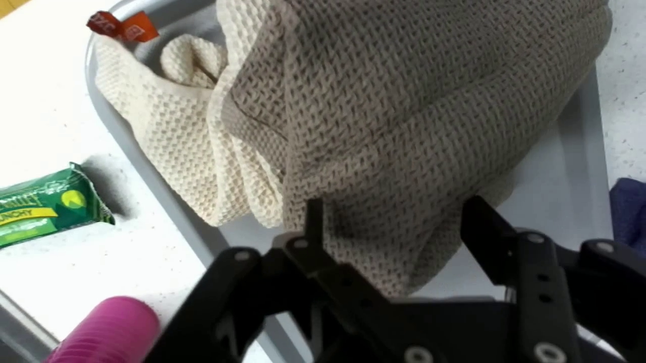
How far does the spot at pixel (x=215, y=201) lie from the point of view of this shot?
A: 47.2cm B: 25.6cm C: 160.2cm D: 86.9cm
B
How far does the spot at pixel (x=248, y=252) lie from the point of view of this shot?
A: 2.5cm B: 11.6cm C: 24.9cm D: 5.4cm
B
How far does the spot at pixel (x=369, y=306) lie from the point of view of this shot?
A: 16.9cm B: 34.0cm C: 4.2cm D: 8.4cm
D
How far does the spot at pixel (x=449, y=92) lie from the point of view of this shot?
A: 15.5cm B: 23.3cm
A
